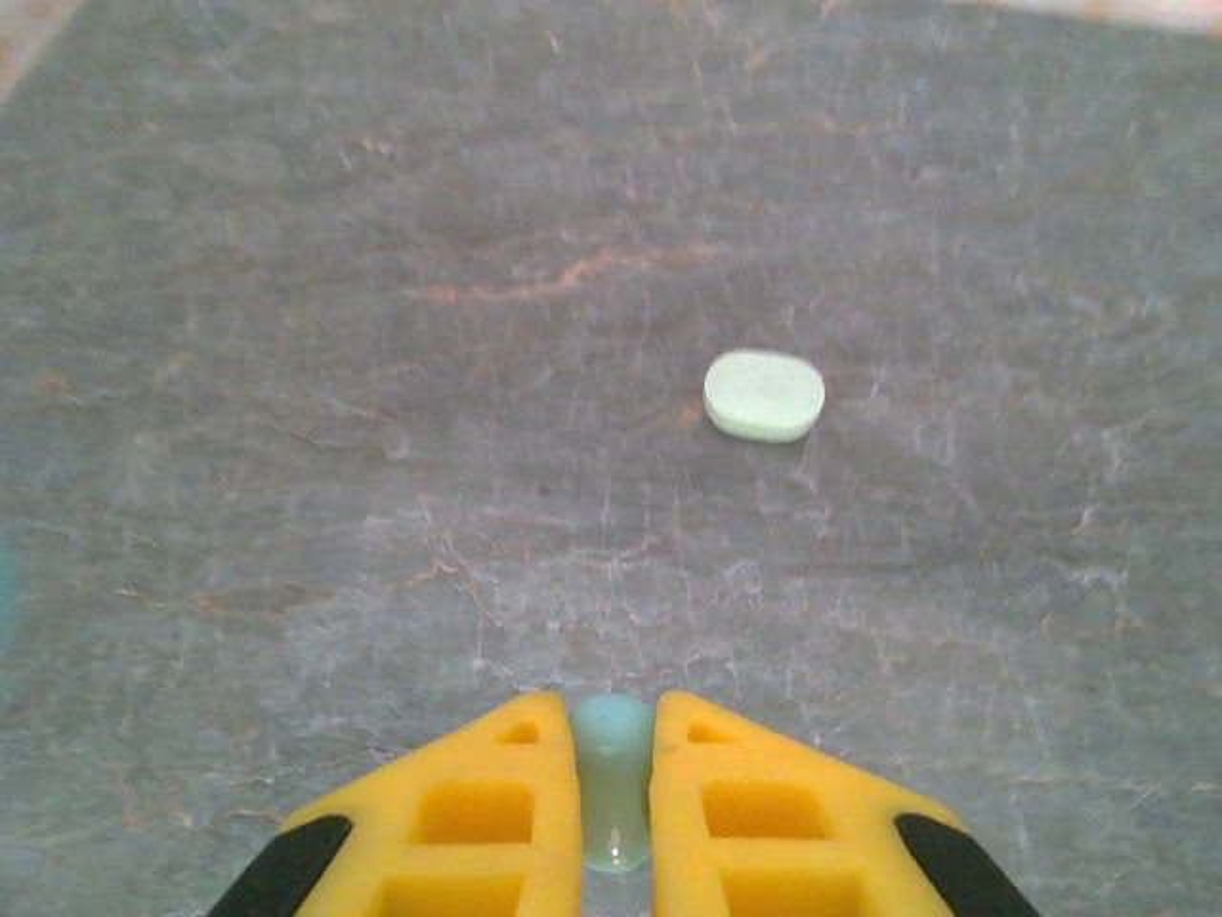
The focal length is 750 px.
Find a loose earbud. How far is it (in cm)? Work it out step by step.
Pixel: (611, 768)
Endpoints: (612, 694), (612, 872)
Size in pixels = 872 - 694 = 178 px
Real size: about 2.1 cm
Distance from the camera = focal length * real size / size in pixels = 750 * 2.1 / 178 = 8.8 cm
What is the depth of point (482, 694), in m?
0.349
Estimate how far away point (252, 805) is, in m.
0.339
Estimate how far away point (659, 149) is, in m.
0.463
